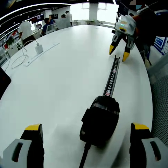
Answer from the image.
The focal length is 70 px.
The case at (100, 120): less than 3 centimetres from camera? -> no
In terms of distance from the camera, does the spot at (71, 116) exceed the blade at (111, 77)? -> no
What depth would a depth sensor at the camera report for the spot at (121, 88)? Answer in a sentence. -> The camera's distance to the spot at (121, 88) comes out to 21.3 centimetres.
